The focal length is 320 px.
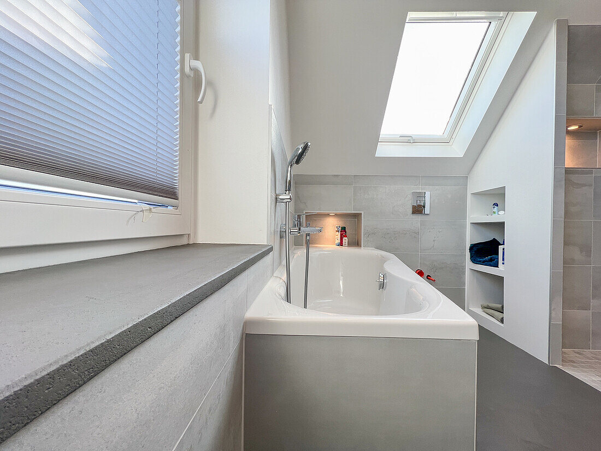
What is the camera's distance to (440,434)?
0.77 meters

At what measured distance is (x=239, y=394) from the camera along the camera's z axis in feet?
2.57

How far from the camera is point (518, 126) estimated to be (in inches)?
83.9

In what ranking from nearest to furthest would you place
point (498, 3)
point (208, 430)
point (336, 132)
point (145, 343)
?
point (145, 343)
point (208, 430)
point (498, 3)
point (336, 132)

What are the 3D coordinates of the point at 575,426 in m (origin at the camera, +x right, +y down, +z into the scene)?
(1.15, 0.84, 1.32)

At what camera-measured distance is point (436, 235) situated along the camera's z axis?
9.41ft

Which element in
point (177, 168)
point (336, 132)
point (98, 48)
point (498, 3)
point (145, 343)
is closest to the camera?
point (145, 343)

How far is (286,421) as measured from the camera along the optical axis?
0.80m

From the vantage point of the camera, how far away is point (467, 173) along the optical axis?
112 inches

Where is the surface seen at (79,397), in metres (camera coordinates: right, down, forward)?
(-0.17, 0.13, 0.24)

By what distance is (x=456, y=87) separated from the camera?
2.52m

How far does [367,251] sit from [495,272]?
973mm

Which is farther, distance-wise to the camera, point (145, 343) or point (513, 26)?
point (513, 26)

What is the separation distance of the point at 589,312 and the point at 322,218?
6.73ft

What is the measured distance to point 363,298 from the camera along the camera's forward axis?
2291 millimetres

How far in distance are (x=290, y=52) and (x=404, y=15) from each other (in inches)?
28.0

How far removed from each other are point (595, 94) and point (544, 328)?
4.77 ft

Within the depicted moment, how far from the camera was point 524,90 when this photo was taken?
209 centimetres

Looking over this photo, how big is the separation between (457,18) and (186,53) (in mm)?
1896

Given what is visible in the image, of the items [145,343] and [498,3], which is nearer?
[145,343]

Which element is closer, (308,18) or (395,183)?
(308,18)

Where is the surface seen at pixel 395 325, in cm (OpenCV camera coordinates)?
(24, 25, 78)

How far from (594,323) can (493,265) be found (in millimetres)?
670
